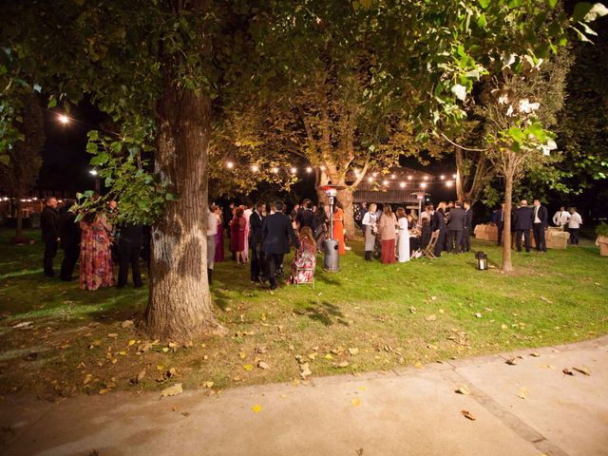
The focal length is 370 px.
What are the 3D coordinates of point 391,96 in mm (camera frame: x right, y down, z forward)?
(1171, -1753, 4973)

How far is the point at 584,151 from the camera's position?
58.9ft

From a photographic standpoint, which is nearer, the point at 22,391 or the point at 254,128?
the point at 22,391

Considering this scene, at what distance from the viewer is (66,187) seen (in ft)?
191

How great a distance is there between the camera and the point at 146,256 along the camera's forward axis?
11555 mm

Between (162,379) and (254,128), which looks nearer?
(162,379)

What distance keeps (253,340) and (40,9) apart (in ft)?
15.3

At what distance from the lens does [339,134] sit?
1797 cm

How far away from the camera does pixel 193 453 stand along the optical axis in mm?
3158

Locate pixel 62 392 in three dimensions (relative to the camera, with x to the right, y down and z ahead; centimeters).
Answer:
(-275, 187, 424)

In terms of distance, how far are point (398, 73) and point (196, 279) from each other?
4020mm

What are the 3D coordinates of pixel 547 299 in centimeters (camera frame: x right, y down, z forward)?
(536, 158, 821)

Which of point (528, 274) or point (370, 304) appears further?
point (528, 274)

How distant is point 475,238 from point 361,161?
25.1 ft

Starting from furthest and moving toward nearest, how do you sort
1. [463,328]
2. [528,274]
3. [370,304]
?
[528,274] → [370,304] → [463,328]

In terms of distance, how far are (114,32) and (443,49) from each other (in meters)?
3.88

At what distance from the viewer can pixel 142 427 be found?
139 inches

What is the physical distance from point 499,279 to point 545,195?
15.2m

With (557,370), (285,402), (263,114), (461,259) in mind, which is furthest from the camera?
(263,114)

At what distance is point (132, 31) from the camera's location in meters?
4.57

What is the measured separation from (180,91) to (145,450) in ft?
14.4

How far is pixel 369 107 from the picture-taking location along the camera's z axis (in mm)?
5352

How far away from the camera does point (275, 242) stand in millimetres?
8531
